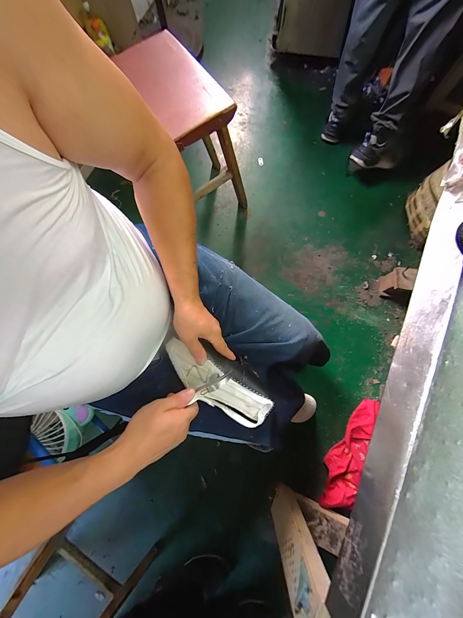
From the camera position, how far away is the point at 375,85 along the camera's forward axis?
127.2cm

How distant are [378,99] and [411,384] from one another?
1.727m

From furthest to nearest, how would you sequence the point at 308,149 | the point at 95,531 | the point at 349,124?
the point at 308,149
the point at 349,124
the point at 95,531

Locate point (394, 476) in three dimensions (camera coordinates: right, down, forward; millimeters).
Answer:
(184, 188, 249)

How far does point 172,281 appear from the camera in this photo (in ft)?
1.181

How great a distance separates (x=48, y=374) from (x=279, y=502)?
88.6cm

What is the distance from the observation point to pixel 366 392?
91.9 cm

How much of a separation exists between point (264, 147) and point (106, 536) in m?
1.875

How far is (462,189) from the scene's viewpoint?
34.3cm

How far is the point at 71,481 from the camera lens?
0.863 ft

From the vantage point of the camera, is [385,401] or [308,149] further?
[308,149]

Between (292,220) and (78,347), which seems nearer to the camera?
(78,347)

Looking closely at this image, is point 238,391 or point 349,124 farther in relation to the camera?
point 349,124

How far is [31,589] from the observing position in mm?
765

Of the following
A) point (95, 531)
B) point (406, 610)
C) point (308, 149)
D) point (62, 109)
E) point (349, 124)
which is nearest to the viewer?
point (62, 109)

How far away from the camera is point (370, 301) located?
100.4 centimetres

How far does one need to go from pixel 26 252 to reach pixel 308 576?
76.3 centimetres

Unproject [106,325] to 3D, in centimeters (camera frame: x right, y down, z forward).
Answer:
(-15.4, 2.0, 27.4)

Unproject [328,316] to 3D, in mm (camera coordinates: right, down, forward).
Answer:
(433, 31, 991)

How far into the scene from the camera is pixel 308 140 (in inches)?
48.58

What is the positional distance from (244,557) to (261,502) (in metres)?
0.197

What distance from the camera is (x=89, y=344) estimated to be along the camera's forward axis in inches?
10.33

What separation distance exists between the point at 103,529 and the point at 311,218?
62.09 inches
